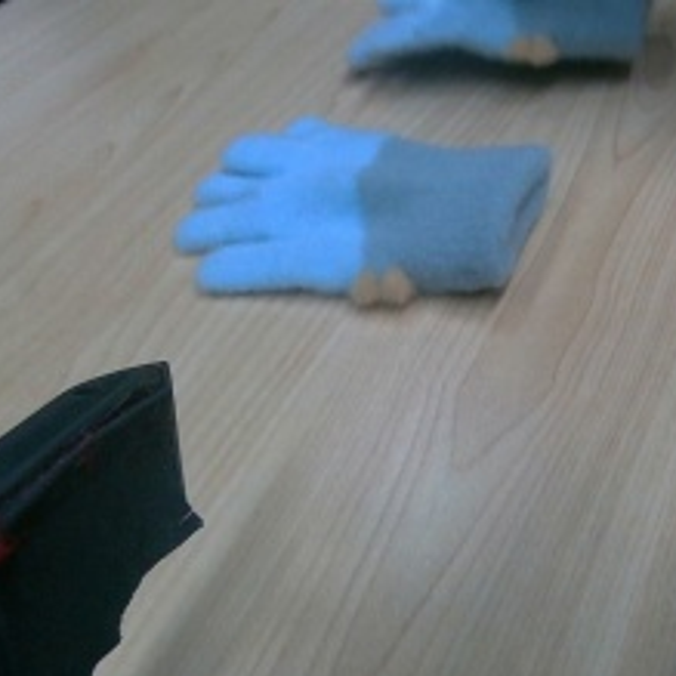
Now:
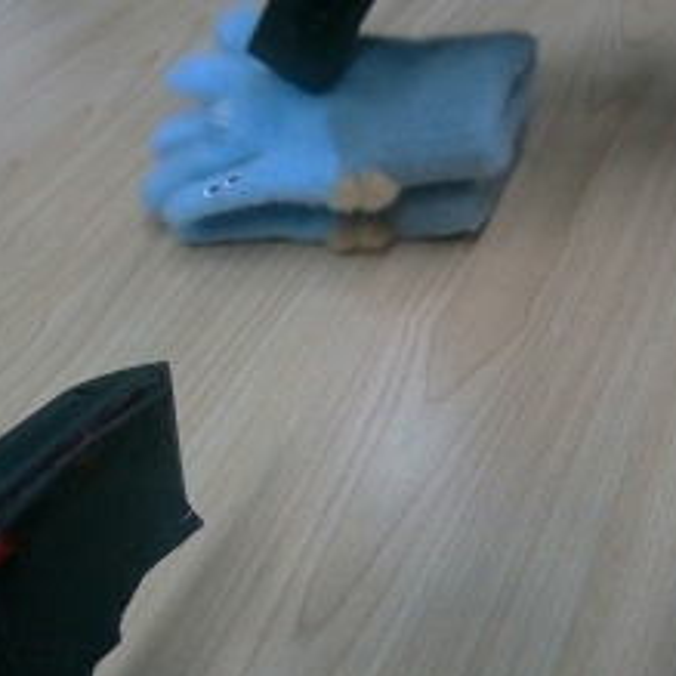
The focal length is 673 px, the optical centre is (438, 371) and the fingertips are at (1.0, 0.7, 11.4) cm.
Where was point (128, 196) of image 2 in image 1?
[150, 239]
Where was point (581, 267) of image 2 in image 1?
[609, 327]
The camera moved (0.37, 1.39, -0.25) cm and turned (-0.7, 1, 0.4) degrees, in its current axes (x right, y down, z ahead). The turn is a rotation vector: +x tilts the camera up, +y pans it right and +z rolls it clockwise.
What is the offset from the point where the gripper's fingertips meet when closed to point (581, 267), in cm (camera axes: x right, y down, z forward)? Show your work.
Match in image 1: (609, 327)
Lens distortion: small
With the camera's turn undone = (609, 327) rotated by (0.7, -1, -0.4) degrees = (596, 318)
Parallax in y = 318 - 267 = 51 px
Pixels from centre = 318 - 371 = -53 px
Depth = (focal length * move down - pixels from centre * move ahead) / parallax = (673 * 1.39 - (-53) * (-0.25)) / 51 = (935.47 - 13.25) / 51 = 922.22 / 51 = 18.1 cm
Right of the camera = (x - centre x) * depth / focal length = (581 - 438) * 18.1 / 673 = 3.8 cm
Down from the camera = (y - centre y) * depth / focal length = (267 - 371) * 18.1 / 673 = -2.8 cm
Offset = (right, down, depth) - fingertips = (3.8, -2.8, 18.1) - (1.0, 0.7, 11.4) = (2.8, -3.5, 6.7) cm
Between the fingers? no
